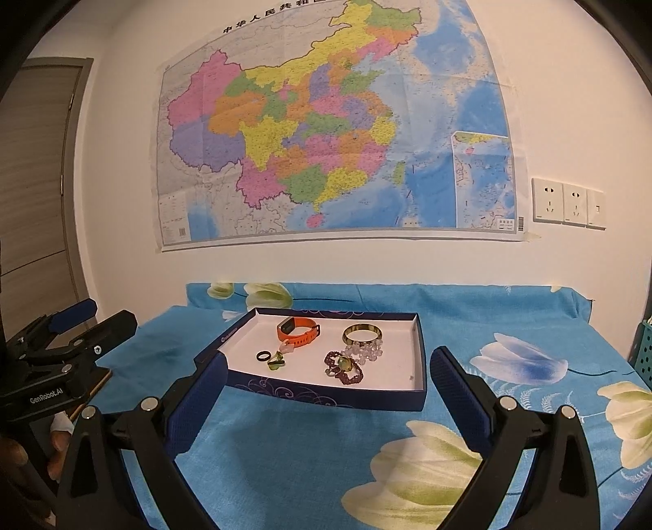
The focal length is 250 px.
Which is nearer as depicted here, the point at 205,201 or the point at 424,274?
the point at 424,274

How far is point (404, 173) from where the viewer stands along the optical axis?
415 mm

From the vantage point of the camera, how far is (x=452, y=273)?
44.7 cm

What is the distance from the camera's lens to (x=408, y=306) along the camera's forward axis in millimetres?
462

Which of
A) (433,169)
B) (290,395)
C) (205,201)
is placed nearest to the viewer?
(290,395)

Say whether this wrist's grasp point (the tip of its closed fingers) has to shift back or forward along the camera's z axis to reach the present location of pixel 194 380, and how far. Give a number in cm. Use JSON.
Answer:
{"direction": "back", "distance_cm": 5.1}

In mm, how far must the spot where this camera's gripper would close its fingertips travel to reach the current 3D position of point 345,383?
181

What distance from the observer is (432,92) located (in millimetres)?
344

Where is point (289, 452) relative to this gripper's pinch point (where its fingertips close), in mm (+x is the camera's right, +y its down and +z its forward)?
(-37, 125, 66)

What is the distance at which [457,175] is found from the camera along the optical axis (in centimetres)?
38.9

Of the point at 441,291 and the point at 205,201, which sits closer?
the point at 441,291

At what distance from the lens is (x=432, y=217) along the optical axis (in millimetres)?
428

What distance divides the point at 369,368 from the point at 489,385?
0.161 m

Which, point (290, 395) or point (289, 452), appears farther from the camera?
point (290, 395)

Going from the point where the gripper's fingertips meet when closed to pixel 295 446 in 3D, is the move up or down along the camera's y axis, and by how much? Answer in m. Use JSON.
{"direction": "down", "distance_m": 0.122}

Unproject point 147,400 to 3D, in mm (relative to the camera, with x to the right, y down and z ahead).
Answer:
(-60, 39, 60)

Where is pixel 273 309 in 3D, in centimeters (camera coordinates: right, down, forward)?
(-10.1, 5.1, 45.5)

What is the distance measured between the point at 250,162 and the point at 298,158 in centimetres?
11.4

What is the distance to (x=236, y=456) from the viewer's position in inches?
7.35

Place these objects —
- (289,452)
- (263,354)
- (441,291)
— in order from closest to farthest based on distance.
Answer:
1. (289,452)
2. (263,354)
3. (441,291)

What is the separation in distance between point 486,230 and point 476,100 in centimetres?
26.6

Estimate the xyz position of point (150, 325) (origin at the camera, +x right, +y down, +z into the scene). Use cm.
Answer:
(-39.9, 9.8, 45.6)

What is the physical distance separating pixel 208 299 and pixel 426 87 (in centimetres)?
69.7

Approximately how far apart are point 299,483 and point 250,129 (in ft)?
2.007

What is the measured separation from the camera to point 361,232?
47.5cm

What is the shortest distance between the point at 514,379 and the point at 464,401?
0.259 metres

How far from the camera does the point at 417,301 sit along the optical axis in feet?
1.501
